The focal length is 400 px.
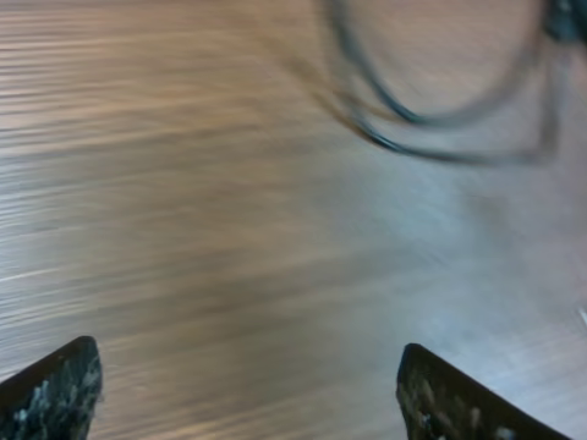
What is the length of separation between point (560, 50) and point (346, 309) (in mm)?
191

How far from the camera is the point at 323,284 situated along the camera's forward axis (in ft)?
0.623

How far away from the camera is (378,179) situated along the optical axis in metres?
0.198

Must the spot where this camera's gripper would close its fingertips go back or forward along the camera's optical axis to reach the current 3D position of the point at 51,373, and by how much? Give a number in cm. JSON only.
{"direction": "back", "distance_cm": 2.6}

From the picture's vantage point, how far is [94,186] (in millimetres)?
152

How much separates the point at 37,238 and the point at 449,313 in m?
0.200

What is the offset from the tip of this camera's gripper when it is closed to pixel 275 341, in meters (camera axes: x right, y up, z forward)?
(0.002, -0.022, 0.088)

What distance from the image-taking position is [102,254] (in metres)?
0.154

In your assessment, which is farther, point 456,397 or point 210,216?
point 210,216

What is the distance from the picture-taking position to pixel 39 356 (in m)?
0.147

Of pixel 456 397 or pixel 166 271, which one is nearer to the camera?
pixel 456 397

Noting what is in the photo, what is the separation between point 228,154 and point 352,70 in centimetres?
7.3

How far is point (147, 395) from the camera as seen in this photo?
16.3 centimetres

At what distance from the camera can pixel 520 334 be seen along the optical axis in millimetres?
236

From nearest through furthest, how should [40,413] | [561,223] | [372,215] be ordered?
[40,413] → [372,215] → [561,223]

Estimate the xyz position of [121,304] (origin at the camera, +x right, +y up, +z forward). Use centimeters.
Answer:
(-7.1, -3.5, 15.7)

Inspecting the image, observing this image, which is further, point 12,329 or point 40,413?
point 12,329

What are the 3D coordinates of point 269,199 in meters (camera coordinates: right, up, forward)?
(-0.011, 0.009, 0.178)

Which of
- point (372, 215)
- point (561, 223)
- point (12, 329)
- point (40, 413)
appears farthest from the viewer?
point (561, 223)

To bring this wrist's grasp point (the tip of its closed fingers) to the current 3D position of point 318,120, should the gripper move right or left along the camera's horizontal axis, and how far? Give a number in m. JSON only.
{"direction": "right", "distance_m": 0.021}

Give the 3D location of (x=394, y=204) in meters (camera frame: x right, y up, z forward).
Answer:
(0.049, 0.008, 0.202)

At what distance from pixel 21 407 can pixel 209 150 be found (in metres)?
0.124

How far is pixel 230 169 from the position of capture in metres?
0.171

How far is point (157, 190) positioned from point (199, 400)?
9.4 cm

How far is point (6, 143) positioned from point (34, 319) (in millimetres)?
69

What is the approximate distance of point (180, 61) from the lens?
0.162 m

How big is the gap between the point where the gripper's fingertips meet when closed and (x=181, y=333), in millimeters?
83
